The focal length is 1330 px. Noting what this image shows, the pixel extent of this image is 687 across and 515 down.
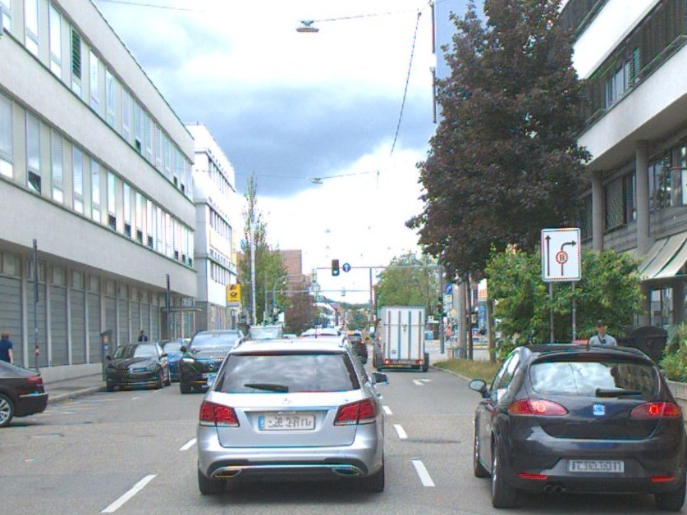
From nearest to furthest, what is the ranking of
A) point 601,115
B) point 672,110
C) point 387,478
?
point 387,478 → point 672,110 → point 601,115

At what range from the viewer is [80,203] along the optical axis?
47.5 meters

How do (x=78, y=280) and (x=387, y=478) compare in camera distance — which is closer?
(x=387, y=478)

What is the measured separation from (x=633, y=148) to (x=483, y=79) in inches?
278

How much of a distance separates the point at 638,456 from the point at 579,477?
21.5 inches

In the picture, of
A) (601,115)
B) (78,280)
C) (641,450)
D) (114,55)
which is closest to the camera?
(641,450)

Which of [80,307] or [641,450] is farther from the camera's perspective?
[80,307]

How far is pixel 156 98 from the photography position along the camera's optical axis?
66454 mm

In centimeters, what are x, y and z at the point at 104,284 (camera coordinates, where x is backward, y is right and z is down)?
(-5594, -1000, 113)

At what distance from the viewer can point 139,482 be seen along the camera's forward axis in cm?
1452

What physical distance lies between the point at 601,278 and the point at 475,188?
6.70 metres

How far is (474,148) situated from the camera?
3909 cm

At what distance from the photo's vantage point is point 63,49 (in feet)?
149

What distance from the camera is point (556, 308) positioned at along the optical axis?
30.8 m

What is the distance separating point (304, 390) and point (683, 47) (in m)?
25.1

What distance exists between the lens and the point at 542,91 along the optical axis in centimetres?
3753

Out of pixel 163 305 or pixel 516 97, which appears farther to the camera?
pixel 163 305

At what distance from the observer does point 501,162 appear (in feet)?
132

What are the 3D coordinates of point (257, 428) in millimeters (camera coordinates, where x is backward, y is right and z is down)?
(-14076, -917, 1737)

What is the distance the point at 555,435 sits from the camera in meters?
11.0

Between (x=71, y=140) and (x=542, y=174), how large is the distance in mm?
16976

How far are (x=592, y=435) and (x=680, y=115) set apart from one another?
2790 cm

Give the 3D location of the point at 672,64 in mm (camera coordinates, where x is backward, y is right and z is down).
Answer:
(-35621, 8851, -4933)
